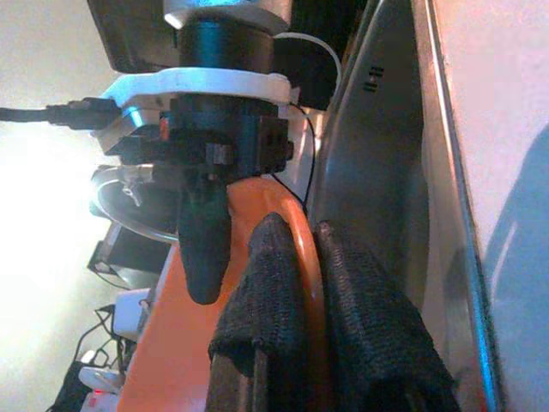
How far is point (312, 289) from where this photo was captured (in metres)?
0.07

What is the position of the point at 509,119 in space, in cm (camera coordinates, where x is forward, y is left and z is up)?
(12.5, -8.4, 3.2)

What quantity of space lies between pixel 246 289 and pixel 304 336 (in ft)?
0.05

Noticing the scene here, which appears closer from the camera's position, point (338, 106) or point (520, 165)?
point (520, 165)

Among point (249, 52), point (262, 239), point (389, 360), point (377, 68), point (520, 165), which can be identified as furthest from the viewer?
point (377, 68)

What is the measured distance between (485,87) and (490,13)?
0.04 m

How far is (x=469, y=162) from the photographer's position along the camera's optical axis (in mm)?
138

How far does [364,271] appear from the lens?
0.229 feet

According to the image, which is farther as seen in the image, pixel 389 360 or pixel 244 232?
pixel 244 232

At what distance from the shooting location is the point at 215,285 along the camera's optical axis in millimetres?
178

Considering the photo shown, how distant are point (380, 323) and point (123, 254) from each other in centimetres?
76.3

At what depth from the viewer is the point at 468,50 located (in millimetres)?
162

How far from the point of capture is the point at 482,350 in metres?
0.10

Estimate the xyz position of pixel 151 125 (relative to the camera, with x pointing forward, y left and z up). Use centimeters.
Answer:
(17.4, 6.4, 4.1)

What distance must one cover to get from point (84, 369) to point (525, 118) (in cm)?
64.5

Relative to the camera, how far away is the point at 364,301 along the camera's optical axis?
0.06 m

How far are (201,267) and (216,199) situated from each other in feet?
0.12

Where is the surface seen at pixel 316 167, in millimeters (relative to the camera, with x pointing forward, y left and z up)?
(687, -77, 77)

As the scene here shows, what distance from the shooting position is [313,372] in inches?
2.52

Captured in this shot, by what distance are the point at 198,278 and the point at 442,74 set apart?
0.528 feet

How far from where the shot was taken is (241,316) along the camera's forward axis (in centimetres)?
6.4

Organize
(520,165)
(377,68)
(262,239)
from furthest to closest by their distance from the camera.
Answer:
(377,68) → (520,165) → (262,239)

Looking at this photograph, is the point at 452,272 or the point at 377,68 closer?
the point at 452,272
